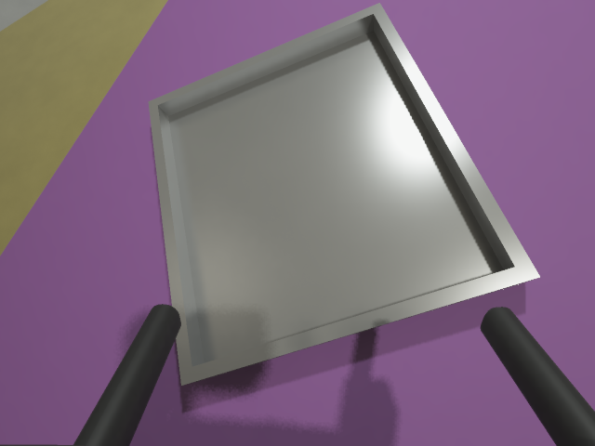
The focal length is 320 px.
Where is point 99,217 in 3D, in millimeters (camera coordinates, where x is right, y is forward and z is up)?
(-149, 239, 4)

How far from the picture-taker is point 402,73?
0.206 m

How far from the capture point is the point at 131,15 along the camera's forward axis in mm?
315

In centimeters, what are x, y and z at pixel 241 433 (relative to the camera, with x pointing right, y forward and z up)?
(-3.0, 16.8, -11.1)

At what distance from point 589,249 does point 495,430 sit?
3.91 inches

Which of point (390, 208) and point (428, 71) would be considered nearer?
point (390, 208)

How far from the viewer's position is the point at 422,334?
0.163 metres

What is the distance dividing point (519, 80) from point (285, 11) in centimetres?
18.4

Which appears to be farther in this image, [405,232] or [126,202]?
[126,202]

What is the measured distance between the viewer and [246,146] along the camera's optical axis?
22.5 cm

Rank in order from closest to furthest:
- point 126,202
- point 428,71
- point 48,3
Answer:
point 428,71
point 126,202
point 48,3

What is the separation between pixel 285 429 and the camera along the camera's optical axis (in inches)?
6.45

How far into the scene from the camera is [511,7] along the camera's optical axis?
215 millimetres

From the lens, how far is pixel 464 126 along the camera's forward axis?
19.5cm

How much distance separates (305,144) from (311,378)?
14.2 cm

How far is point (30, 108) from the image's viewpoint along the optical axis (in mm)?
304

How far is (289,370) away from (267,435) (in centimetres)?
3.3
